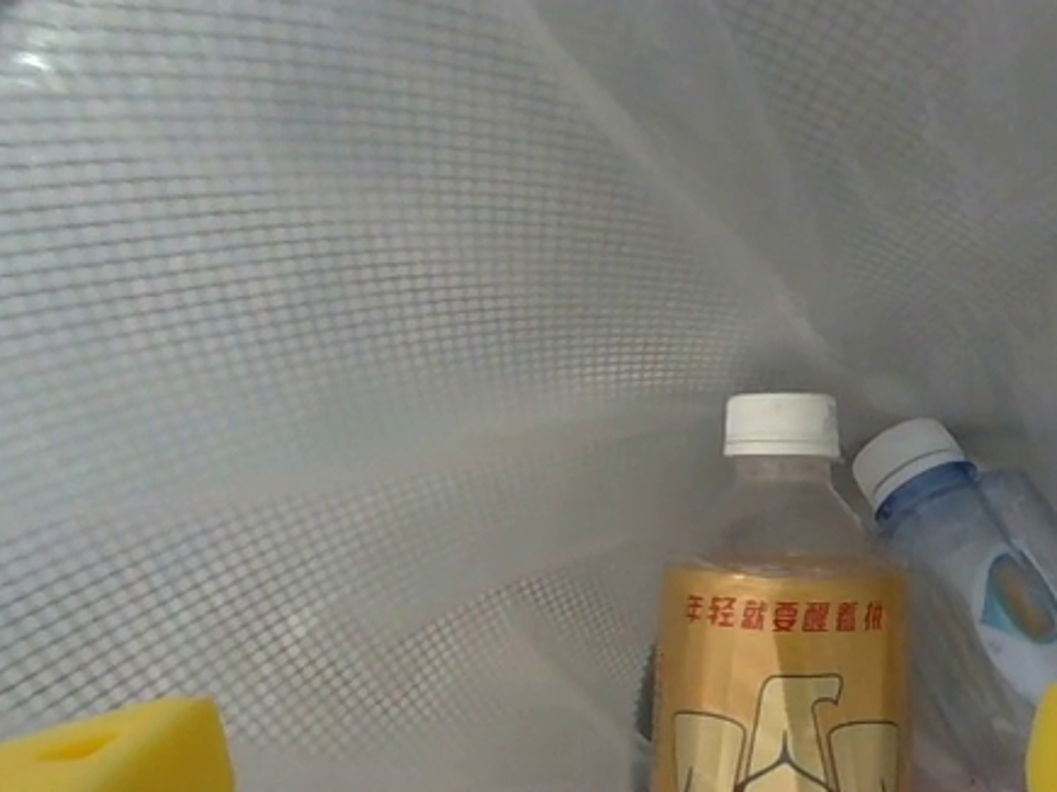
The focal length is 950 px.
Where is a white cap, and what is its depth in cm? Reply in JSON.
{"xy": [769, 423], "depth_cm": 24.6}
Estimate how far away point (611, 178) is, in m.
0.170
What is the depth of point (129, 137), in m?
0.138
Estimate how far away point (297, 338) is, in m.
0.165
